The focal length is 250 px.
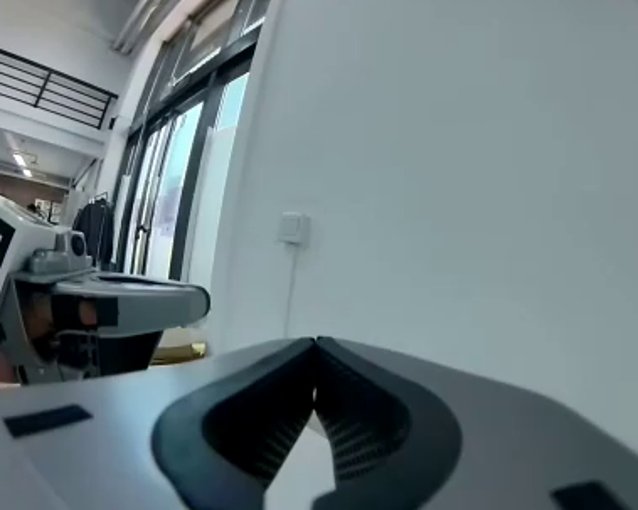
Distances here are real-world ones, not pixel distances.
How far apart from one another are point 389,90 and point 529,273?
54.2 centimetres

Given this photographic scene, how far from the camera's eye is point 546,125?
362mm

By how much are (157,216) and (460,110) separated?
240.4cm

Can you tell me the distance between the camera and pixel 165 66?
2830mm

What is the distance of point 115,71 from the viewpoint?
3359mm

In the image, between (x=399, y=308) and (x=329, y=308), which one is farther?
(x=329, y=308)

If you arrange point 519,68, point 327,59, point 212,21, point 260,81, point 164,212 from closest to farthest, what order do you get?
point 519,68, point 327,59, point 260,81, point 164,212, point 212,21

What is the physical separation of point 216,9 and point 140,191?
2.618 meters

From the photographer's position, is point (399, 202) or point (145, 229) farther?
point (145, 229)

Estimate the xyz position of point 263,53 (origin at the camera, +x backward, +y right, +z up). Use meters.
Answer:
(-0.886, -0.251, 0.873)

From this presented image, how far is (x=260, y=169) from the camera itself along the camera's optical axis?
83.0 centimetres

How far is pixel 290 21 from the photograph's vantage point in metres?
0.821

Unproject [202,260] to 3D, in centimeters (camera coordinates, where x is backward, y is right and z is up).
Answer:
(-158.5, -75.6, -4.5)

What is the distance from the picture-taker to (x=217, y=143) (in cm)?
161.6

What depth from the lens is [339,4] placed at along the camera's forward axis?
0.674 meters

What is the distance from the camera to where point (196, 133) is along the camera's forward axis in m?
1.664

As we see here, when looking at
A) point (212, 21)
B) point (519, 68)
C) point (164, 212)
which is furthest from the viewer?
point (212, 21)

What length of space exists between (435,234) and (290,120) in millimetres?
590

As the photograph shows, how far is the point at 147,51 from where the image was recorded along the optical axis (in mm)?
2962

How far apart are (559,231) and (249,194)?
85.8cm

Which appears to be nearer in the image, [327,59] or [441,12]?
[441,12]

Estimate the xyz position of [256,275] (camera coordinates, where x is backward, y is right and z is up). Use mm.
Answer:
(-801, -197, -66)

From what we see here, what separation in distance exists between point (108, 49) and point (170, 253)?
5200 millimetres
